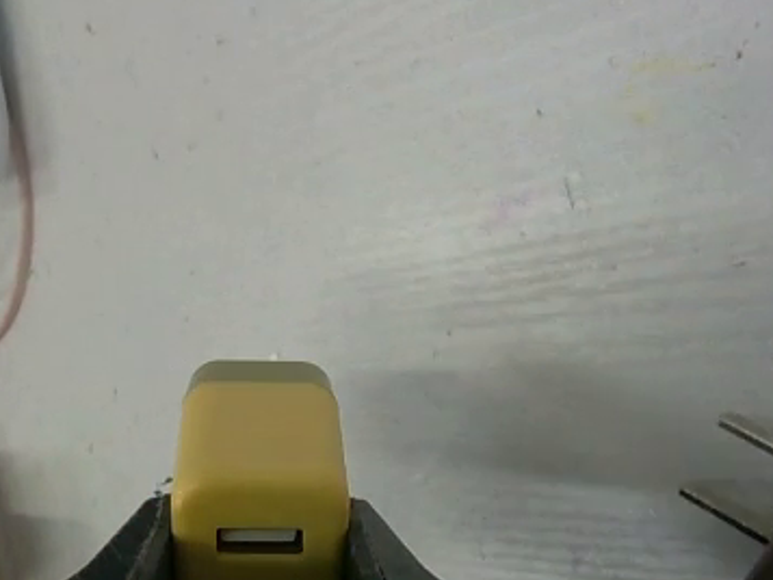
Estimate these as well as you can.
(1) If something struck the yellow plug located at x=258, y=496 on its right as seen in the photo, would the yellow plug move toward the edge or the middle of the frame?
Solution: the edge
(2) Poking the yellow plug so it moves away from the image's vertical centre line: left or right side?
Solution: right
